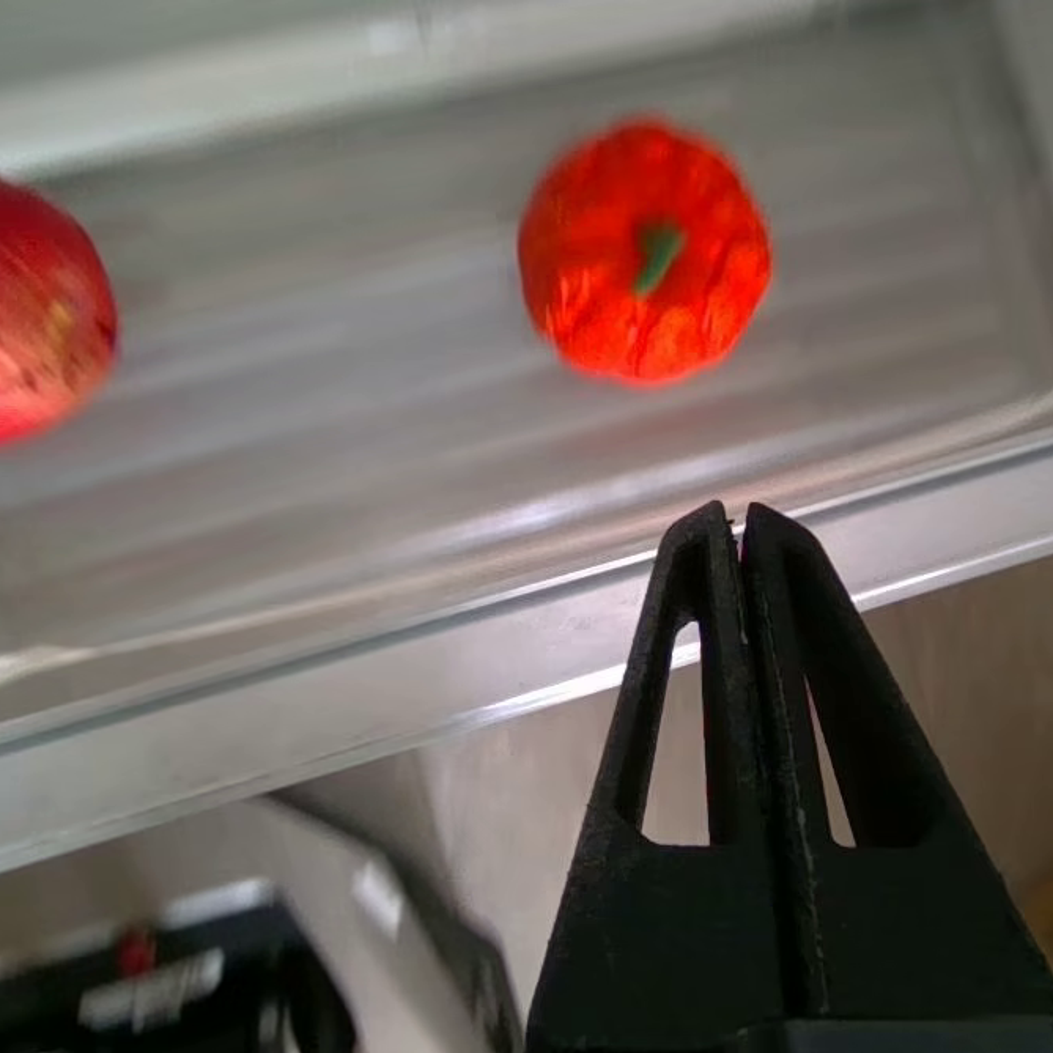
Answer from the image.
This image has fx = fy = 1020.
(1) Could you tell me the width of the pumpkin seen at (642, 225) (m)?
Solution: 0.073m
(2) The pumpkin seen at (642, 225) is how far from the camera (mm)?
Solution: 287mm
